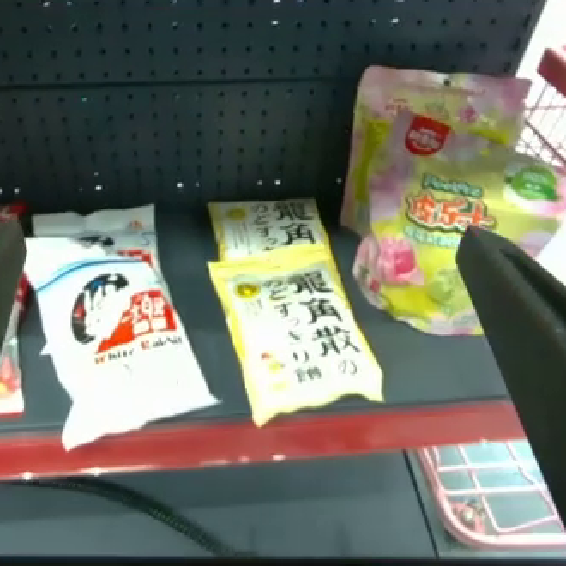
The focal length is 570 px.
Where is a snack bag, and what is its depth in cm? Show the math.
Pixel: (301, 345)
Edges: (236, 349), (351, 315)
Span in the image = sqrt((351 - 236)^2 + (349 - 315)^2) = 120 px
Real span: about 11.7 cm
Depth = focal length * real span / span in the image = 570 * 11.7 / 120 = 55.6 cm
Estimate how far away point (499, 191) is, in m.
0.48
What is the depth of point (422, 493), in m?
0.82
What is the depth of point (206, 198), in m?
0.67
